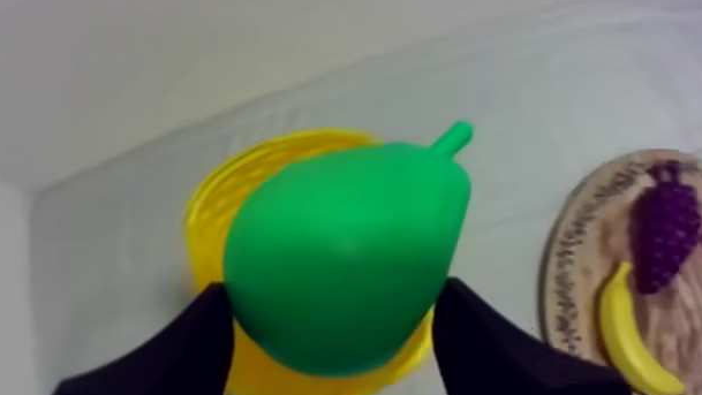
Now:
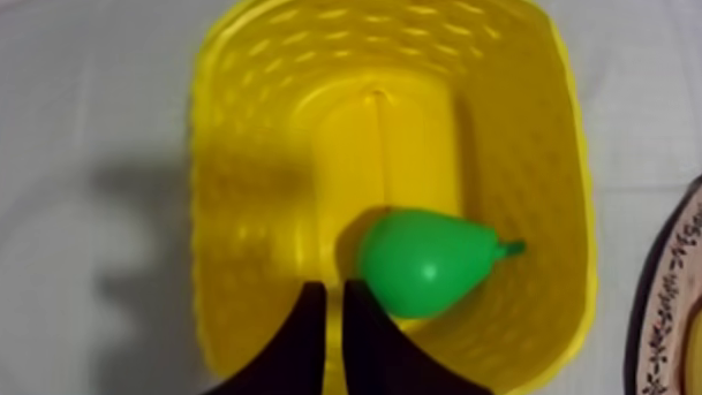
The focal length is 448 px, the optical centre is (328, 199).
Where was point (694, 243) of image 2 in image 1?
[581, 242]
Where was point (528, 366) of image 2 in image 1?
[408, 355]
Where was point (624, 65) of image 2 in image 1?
[492, 125]
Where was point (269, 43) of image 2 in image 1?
[227, 198]
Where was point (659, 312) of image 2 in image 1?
[560, 303]
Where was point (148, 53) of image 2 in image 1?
[161, 210]
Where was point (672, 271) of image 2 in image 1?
[563, 269]
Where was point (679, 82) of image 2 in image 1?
[546, 118]
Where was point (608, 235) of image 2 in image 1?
[500, 258]
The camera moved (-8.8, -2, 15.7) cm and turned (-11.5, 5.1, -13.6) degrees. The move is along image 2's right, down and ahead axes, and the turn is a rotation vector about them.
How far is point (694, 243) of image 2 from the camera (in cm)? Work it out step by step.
Match in image 1: (581, 242)
Lens distortion: too large to triangulate
Depth by eye ~ 27.5 cm
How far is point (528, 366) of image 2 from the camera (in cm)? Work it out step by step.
Match in image 1: (408, 355)
Lens distortion: too large to triangulate
Depth by eye ~ 19.0 cm
